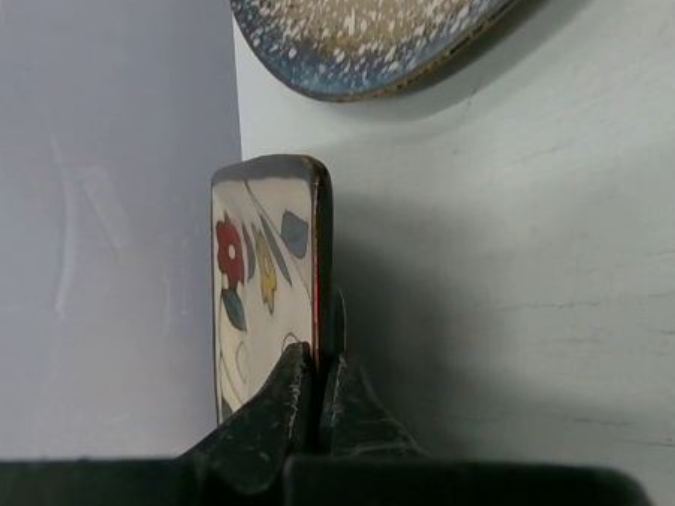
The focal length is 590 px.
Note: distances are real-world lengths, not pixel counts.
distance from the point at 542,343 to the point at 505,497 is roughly 6 inches
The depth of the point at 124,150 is 13 inches.
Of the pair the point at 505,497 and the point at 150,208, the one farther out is the point at 150,208.
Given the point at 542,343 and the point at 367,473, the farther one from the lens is the point at 542,343.
